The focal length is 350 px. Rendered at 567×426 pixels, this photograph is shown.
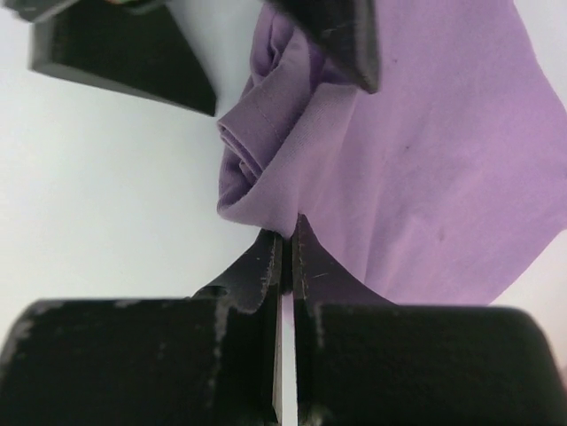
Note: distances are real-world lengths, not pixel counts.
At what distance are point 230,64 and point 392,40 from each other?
3.82 inches

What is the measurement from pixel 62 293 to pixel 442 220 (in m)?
0.25

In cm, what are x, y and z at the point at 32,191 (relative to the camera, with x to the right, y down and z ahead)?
(-14.9, -1.0, 20.5)

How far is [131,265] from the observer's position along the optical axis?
0.22 meters

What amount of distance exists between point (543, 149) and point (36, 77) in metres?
0.32

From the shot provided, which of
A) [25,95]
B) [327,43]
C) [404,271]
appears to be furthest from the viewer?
[404,271]

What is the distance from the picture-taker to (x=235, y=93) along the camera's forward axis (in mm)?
212

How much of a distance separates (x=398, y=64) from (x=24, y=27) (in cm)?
20.9

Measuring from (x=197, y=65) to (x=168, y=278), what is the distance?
13.2cm

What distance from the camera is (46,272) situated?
0.21 m

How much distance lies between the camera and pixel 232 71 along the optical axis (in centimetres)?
20.9

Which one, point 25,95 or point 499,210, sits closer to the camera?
point 25,95

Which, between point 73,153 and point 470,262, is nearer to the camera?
point 73,153

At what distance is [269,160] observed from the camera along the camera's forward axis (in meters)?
0.15

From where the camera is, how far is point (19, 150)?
0.657 feet

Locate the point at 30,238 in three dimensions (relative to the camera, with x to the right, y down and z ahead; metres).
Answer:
(-0.154, 0.018, 0.210)

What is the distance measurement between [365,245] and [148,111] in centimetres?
15.8

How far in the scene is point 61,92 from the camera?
19.9cm

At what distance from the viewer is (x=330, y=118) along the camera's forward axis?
6.10 inches

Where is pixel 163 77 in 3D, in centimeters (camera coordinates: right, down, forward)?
(-6.1, -6.4, 17.2)

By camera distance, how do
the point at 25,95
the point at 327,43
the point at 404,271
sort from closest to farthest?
the point at 327,43 → the point at 25,95 → the point at 404,271

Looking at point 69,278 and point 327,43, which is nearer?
point 327,43

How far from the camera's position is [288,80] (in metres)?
0.16
